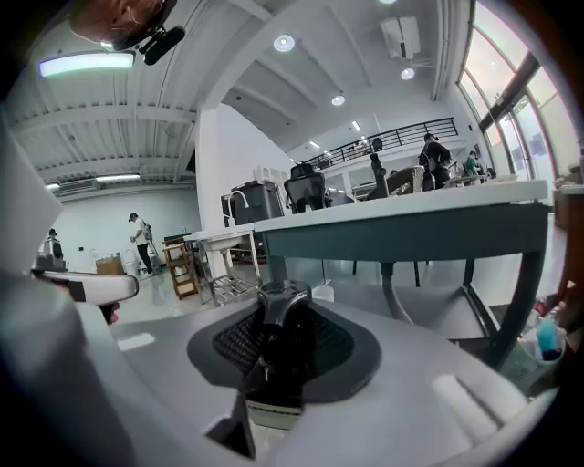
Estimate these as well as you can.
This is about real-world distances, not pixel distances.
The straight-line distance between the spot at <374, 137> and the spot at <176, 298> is 8.18 m.
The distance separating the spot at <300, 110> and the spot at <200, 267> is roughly 7.77 m.
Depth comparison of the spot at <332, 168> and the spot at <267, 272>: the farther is the spot at <332, 168>.
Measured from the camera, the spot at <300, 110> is 5.61 m away.
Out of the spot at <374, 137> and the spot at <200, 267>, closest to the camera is the spot at <200, 267>.
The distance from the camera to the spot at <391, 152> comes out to 4.32 m.
